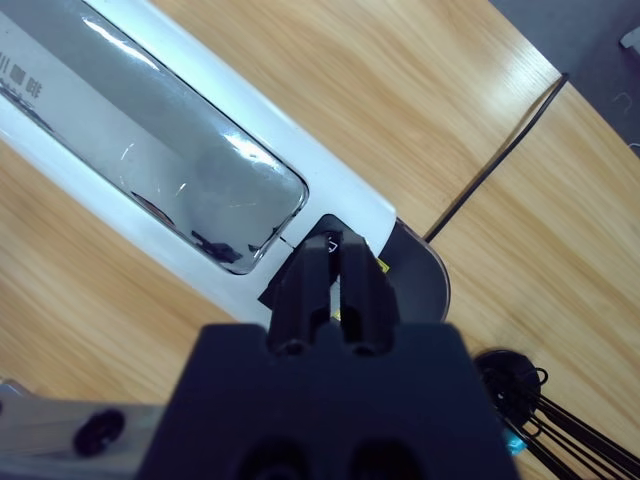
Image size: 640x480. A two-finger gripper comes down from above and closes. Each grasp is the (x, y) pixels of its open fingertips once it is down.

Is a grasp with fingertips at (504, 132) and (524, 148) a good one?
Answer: Yes

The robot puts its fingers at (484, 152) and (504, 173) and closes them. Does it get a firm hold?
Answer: Yes

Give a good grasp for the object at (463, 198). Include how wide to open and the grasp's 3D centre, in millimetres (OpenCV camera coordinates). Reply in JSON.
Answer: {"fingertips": [[487, 152], [504, 169]], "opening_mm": 29, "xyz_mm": [202, -112, 356]}

